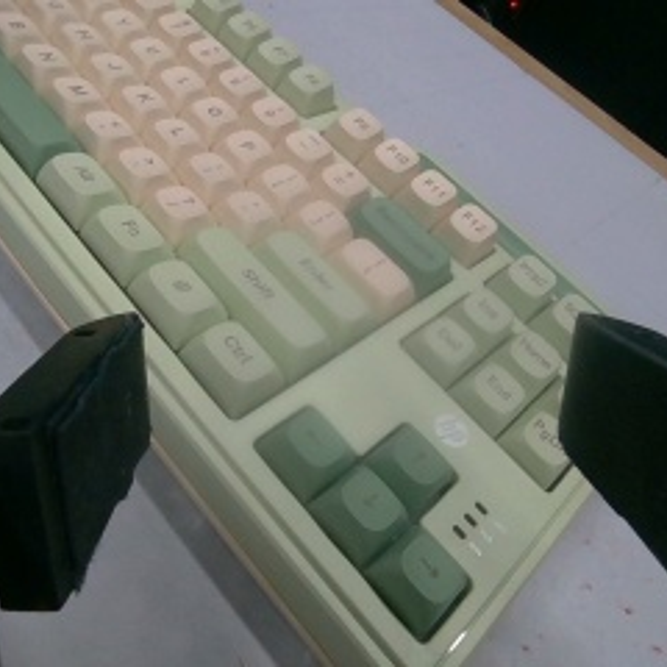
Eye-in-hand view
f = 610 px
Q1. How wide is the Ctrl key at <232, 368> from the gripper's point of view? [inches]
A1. 0.6 in

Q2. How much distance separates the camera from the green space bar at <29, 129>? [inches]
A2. 6.9 in

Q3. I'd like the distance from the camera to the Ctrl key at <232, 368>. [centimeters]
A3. 14.8 cm

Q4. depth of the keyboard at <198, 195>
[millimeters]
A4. 186 mm

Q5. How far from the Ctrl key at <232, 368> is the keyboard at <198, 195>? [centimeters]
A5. 6.6 cm

